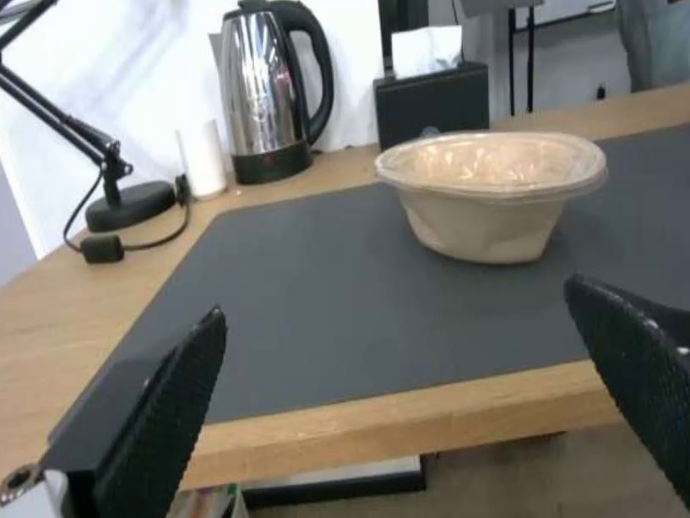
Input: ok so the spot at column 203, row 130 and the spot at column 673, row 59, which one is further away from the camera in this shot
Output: spot at column 673, row 59
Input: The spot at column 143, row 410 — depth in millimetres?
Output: 82
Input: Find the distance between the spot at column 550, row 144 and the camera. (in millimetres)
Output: 359
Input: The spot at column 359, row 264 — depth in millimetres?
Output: 378
